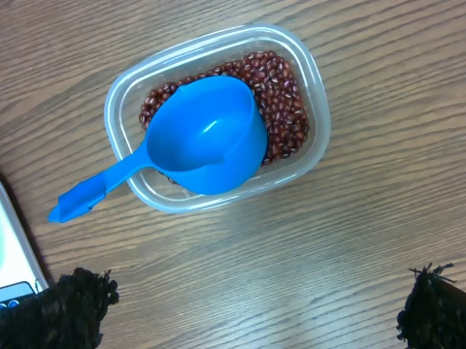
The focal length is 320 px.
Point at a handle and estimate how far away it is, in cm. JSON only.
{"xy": [79, 200], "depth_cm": 22.4}
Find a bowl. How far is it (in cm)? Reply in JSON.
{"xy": [186, 59], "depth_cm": 23.0}
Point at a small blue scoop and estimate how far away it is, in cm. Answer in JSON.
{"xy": [203, 145], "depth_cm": 26.6}
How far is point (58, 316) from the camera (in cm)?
7.3
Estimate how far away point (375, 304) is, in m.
0.332
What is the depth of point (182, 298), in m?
0.335
